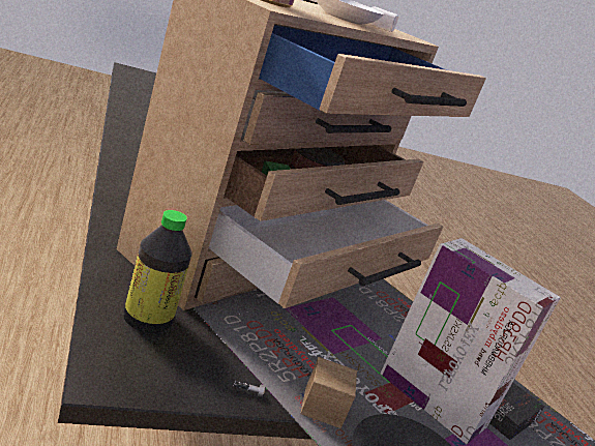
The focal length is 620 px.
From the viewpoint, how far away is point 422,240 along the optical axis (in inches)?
39.61

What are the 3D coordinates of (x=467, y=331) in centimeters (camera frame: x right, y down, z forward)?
(21.7, 13.9, 79.1)

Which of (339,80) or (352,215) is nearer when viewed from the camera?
(339,80)

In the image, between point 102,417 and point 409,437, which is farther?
point 409,437

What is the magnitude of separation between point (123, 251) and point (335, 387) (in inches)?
16.13

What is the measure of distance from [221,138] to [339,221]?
365 mm

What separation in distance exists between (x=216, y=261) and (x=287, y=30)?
33.5cm

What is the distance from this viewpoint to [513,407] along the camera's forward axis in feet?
2.856

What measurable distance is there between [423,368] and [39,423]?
1.325m

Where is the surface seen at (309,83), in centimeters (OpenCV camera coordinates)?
(1.4, -16.2, 71.2)

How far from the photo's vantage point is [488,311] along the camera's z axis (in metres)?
0.768

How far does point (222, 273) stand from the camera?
882mm

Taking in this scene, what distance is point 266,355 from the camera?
2.771 feet

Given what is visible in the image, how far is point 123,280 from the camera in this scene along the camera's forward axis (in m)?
0.898

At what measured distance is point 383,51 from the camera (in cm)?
103.9

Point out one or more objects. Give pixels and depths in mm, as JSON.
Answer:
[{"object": "plug", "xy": [386, 21], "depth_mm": 978}, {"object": "bowl", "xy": [346, 9], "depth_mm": 881}, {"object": "block", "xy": [329, 392], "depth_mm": 743}, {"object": "bottle", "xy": [158, 275], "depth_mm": 774}]

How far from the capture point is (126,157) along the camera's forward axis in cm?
130.5

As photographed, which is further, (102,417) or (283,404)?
(283,404)
